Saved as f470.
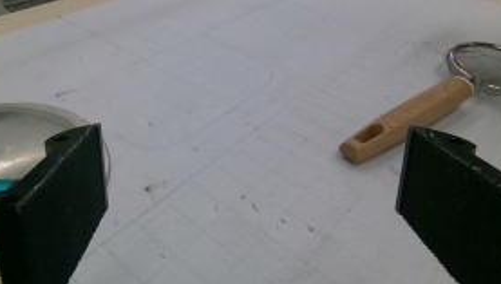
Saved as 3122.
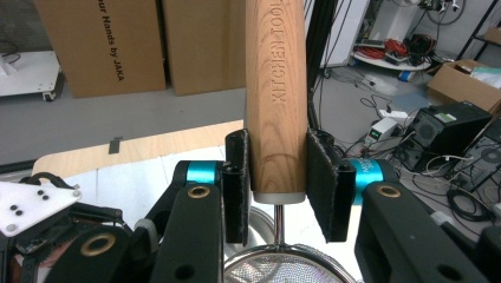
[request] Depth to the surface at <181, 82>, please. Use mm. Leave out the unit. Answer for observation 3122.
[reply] 1837
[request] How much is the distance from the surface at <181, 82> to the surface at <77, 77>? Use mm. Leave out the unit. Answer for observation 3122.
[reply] 653
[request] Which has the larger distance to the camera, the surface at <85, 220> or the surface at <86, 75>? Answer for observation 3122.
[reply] surface at <86, 75>
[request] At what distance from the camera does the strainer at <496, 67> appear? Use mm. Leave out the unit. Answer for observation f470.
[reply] 365
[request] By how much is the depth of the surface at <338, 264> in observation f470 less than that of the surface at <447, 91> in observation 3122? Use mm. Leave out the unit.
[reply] 1973
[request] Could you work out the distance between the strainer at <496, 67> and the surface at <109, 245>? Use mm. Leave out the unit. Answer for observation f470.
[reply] 355
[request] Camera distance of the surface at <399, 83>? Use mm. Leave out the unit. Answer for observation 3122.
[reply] 2515
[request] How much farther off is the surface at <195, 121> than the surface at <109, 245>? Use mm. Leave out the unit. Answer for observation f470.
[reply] 80
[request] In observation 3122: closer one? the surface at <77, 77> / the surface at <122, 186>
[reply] surface at <122, 186>
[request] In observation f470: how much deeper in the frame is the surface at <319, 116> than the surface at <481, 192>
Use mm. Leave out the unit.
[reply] 206
